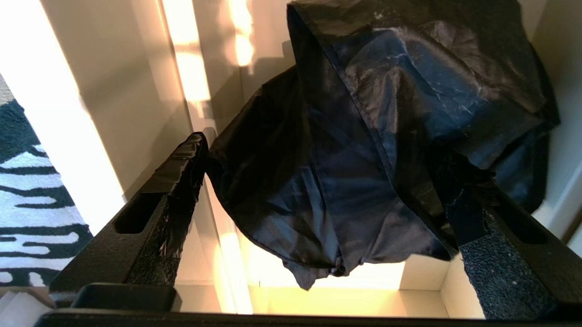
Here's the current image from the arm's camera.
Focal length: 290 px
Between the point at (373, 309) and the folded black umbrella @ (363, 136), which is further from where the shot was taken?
the point at (373, 309)
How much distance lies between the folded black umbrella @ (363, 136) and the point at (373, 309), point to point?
23.6 cm
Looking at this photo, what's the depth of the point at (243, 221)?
14.8 cm
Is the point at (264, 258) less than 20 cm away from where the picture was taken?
nope
